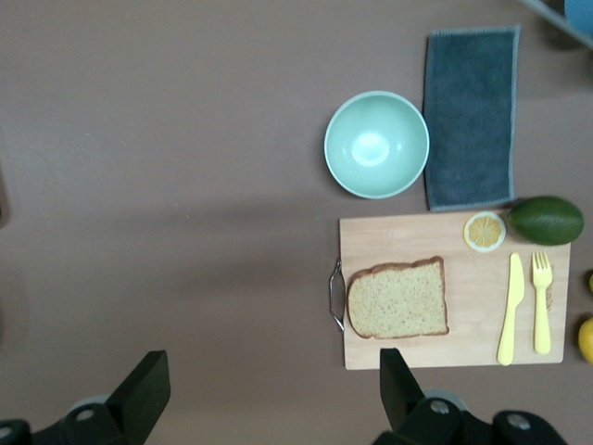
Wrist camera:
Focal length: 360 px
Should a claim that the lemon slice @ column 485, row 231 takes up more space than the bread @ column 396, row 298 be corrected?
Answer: Yes
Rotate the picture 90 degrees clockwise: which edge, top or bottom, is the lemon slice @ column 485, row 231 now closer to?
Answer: Bottom
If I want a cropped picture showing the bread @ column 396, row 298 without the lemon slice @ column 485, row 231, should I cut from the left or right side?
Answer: Right
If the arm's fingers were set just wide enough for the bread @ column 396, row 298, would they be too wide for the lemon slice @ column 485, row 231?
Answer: Yes
